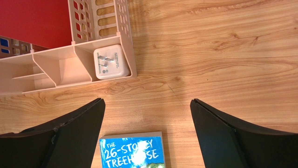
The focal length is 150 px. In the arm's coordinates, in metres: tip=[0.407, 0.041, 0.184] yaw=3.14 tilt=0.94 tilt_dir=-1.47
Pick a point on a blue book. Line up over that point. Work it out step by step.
Blue book: at (132, 153)
Going straight down, the gripper lands at: (158, 96)
Offset right in the picture ≈ -0.050 m
Offset up in the picture ≈ -0.112 m
Picture right, in the arm's axes = (cos(yaw), sin(yaw)) = (cos(3.14), sin(3.14)) = (-1.000, 0.002)
Picture up, in the arm's axes = (-sin(yaw), cos(yaw)) = (-0.002, -1.000)
Move = offset right · picture right + offset up · picture up = -0.050 · (-1.000, 0.002) + (-0.112) · (-0.002, -1.000) = (0.050, 0.112) m
Target = tip + move = (0.407, 0.041) + (0.050, 0.112) = (0.457, 0.153) m
Length of the move = √(0.050² + 0.112²) = 0.123 m
Lined up already (within 0.02 m)? 0.123 ≥ 0.02, so no
